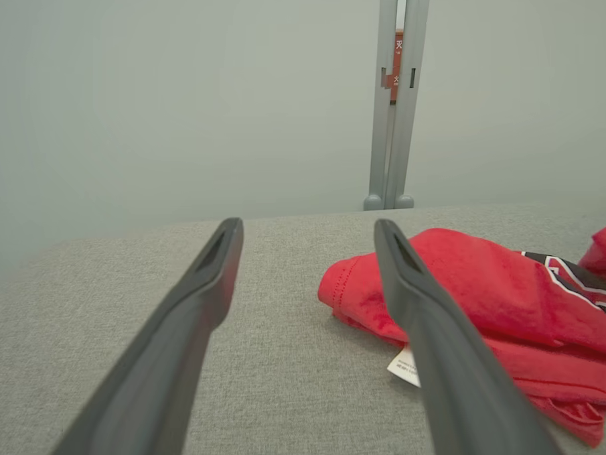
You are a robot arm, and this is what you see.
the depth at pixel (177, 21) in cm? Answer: Roughly 53.5 cm.
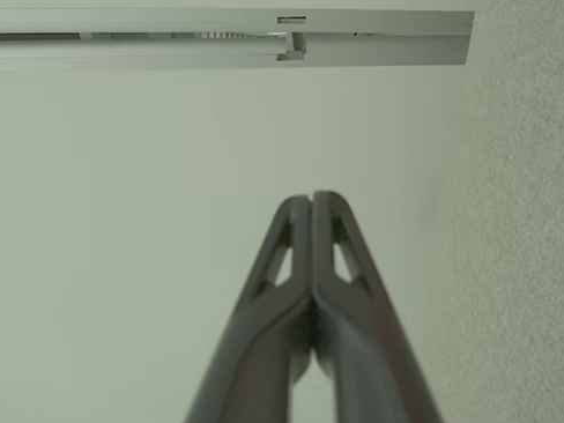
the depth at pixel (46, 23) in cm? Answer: Roughly 69.7 cm.
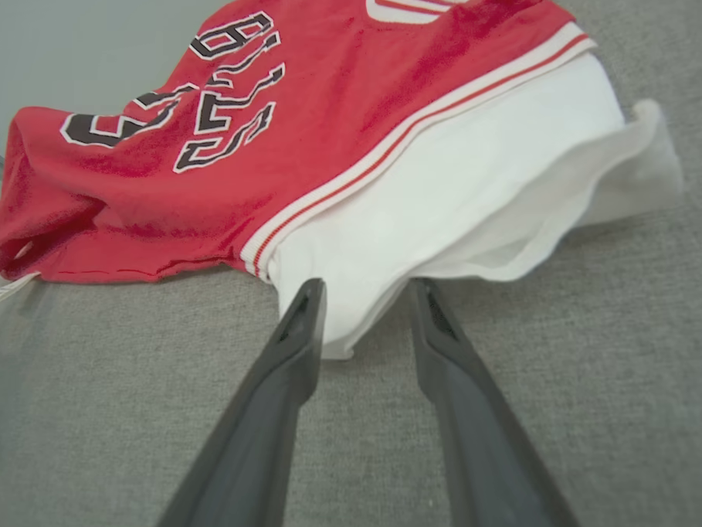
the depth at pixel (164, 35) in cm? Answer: Roughly 69.6 cm.
